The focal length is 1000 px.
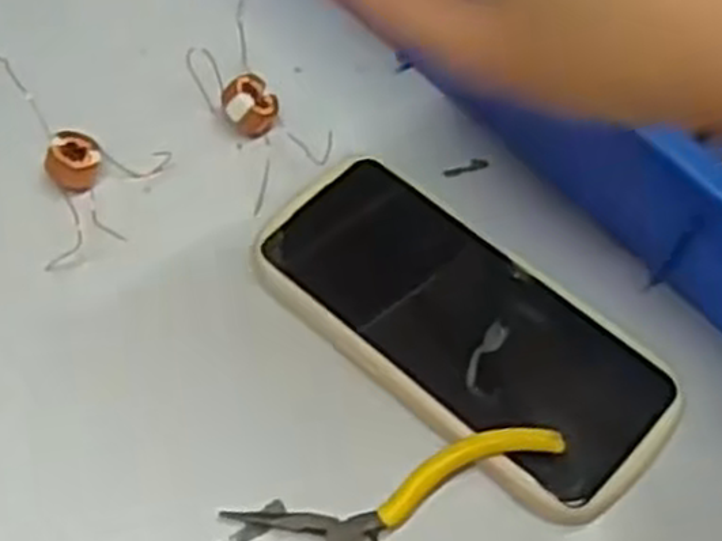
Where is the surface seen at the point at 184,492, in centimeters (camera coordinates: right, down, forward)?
(-6.5, 8.2, 36.3)

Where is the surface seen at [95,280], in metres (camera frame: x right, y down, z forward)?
(-0.109, 0.004, 0.402)

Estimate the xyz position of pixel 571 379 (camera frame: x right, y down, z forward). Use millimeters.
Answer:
(77, 41, 389)

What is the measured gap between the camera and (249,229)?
425mm

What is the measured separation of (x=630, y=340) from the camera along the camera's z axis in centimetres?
40.6

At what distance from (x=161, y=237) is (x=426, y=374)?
12.5cm

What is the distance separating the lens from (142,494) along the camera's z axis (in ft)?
1.186

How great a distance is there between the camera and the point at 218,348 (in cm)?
39.2

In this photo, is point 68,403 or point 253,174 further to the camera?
point 253,174

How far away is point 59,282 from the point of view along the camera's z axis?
0.402 m

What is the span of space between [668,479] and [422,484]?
0.089 m

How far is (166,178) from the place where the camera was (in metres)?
0.435

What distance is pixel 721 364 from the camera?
0.409 meters

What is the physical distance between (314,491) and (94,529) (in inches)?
3.21

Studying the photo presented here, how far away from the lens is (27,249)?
0.408 meters

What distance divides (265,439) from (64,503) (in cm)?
7.8

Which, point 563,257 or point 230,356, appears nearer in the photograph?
point 230,356

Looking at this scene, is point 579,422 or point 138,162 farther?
point 138,162

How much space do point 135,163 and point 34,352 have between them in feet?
0.323

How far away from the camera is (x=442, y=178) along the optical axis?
45.6 cm

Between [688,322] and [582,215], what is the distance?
62 mm
